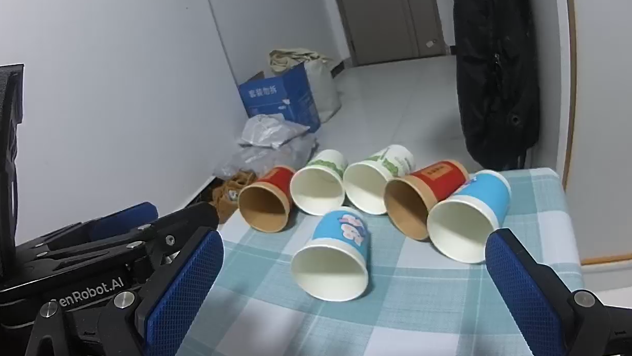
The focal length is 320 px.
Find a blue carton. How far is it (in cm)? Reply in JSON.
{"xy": [285, 93], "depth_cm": 149.8}
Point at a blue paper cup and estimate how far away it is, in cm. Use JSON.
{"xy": [331, 267], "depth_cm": 29.0}
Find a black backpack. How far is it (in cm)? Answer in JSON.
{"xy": [497, 69], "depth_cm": 51.6}
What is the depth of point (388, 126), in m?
1.620
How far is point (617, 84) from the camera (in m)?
0.329
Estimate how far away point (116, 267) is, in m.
0.086
